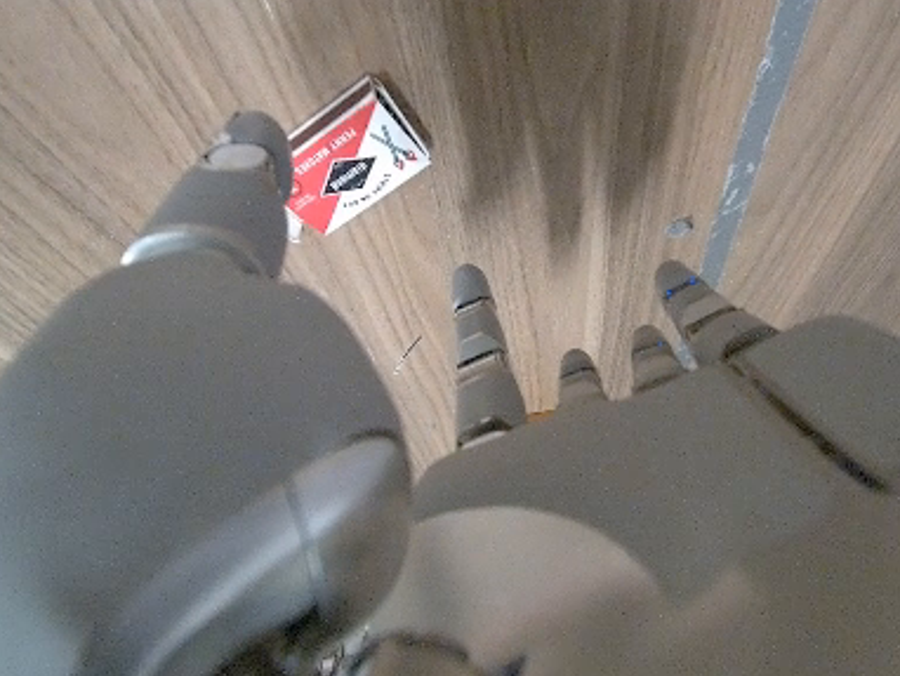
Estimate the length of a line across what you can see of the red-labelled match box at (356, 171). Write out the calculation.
Actual size ≈ 3.7 cm
Opposite edges: (316, 116), (378, 202)
Size in the image = √((378 − 316)² + (202 − 116)²) = 106 px
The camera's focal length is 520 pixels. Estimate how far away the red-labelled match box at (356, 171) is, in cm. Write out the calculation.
Depth = focal length × actual size ÷ size in the image = 520 × 3.7 ÷ 106 = 18.2 cm
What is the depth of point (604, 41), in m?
0.198
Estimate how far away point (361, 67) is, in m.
0.180
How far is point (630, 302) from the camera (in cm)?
33.5
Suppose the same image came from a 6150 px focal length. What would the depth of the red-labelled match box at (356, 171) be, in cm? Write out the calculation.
Depth = focal length × actual size ÷ size in the image = 6150 × 3.7 ÷ 106 = 214.7 cm
